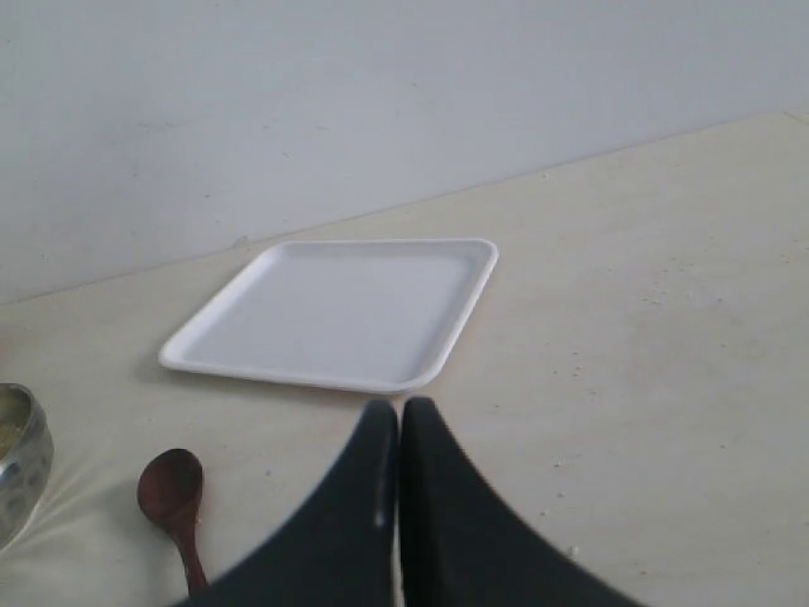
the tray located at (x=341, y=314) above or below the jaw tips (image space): above
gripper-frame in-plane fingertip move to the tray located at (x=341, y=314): 0.046 m left and 0.142 m down
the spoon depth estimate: 0.381 m
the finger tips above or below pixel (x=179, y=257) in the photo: below
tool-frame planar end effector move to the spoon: 0.135 m left and 0.188 m down
